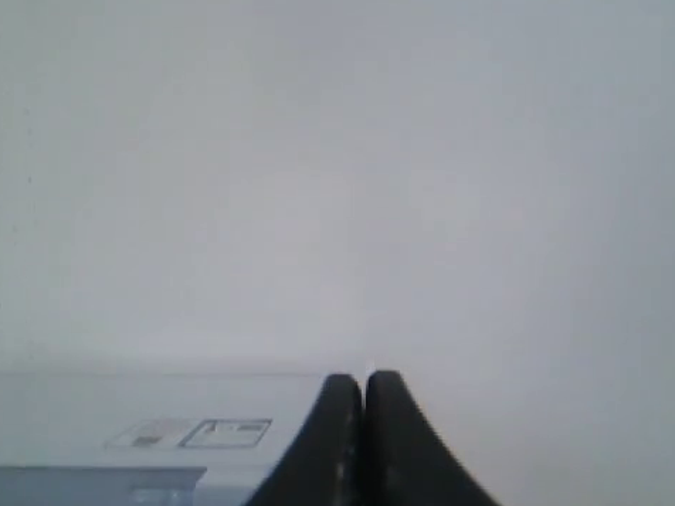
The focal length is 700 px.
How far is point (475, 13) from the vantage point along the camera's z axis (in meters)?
0.616

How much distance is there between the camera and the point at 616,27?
23.90 inches

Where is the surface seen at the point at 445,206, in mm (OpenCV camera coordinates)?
(100, -43, 637)

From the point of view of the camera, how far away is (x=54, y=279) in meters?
0.677

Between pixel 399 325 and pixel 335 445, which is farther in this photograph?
pixel 399 325

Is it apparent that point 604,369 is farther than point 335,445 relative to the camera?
Yes

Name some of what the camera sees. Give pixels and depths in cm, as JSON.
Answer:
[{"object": "microwave", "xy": [40, 421], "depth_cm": 49.8}]

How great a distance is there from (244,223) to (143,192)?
99mm

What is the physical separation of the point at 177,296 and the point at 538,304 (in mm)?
336

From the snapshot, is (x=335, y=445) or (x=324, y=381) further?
(x=324, y=381)

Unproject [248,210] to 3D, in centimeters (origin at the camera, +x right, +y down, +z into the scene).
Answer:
(-8.2, -4.0, 65.3)

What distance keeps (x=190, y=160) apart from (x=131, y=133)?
0.198 feet

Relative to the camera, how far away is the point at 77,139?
0.660 metres

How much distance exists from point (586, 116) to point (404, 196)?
177mm

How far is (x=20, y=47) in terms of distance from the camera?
0.656m

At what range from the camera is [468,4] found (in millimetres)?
616

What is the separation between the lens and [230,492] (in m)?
0.362

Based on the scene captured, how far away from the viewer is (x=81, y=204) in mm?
667
